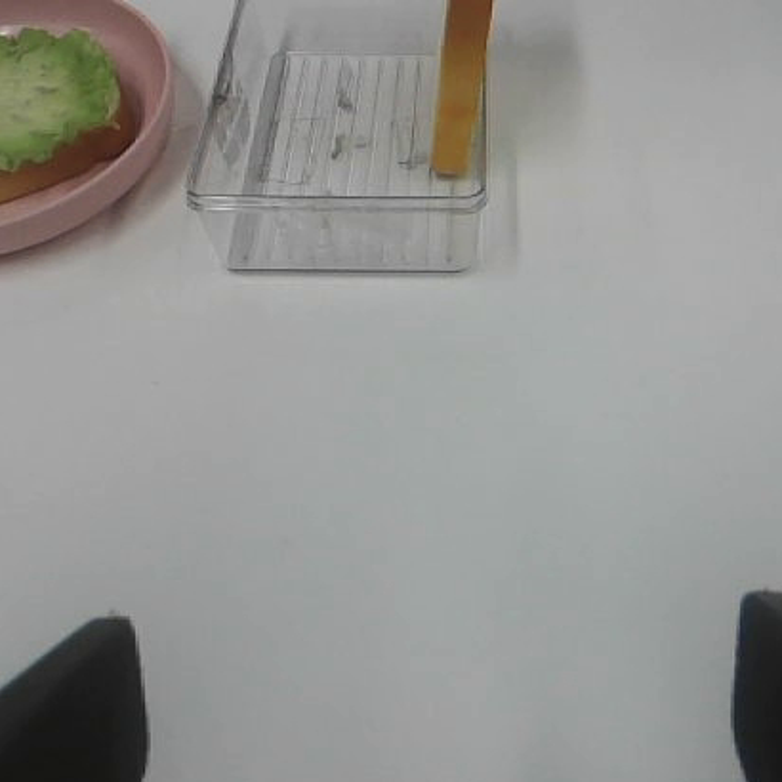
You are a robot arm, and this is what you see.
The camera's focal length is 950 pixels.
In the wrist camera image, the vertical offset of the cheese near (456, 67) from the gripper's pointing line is 6.9cm up.
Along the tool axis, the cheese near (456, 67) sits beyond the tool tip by 35.8cm.
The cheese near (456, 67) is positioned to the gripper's right.
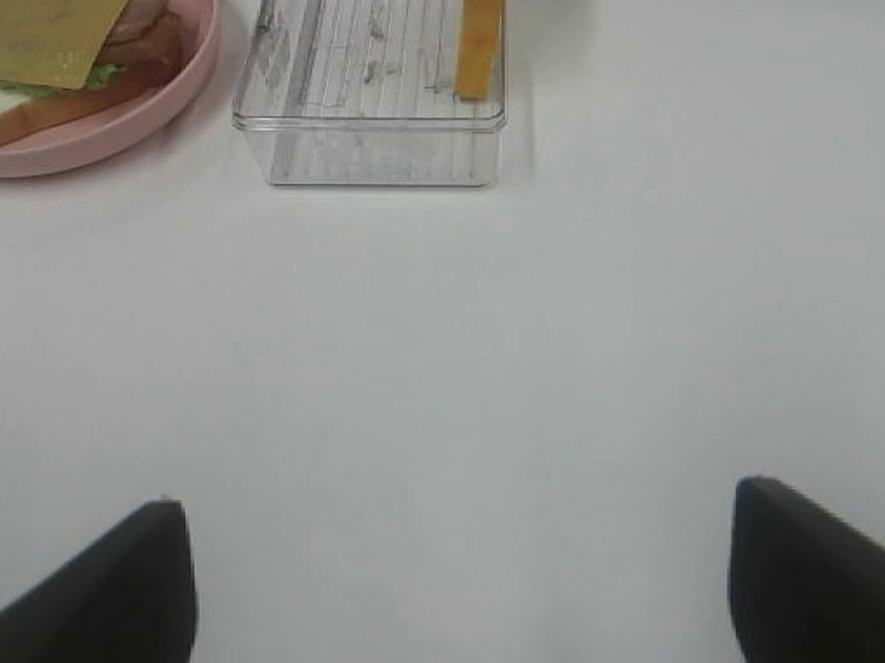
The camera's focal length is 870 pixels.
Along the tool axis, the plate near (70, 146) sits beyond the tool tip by 34.4cm.
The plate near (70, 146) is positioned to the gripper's left.
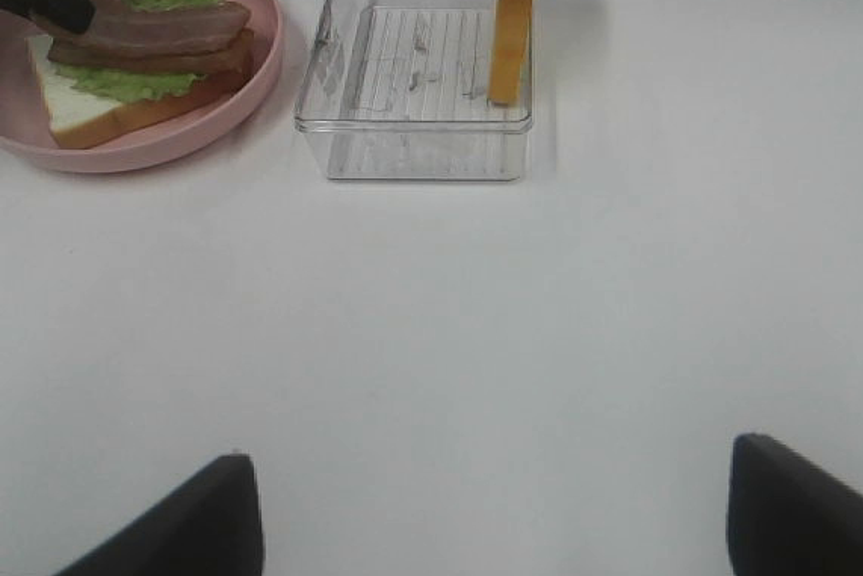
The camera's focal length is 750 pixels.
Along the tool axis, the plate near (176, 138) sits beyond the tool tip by 34.7cm.
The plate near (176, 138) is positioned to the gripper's left.
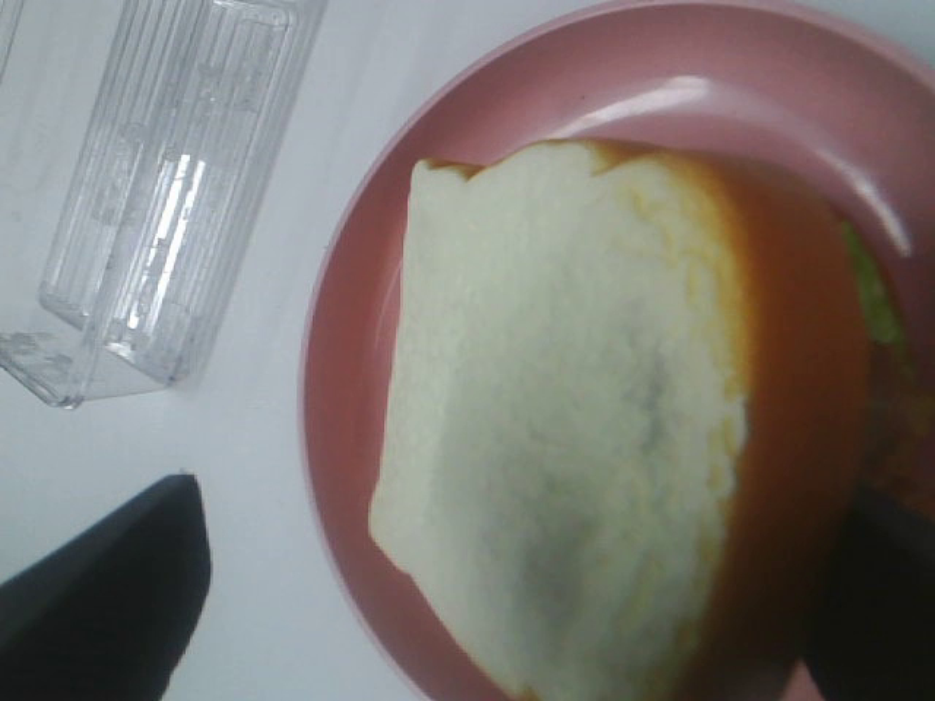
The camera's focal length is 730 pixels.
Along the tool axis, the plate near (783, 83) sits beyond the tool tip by 9.3cm.
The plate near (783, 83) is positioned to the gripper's right.
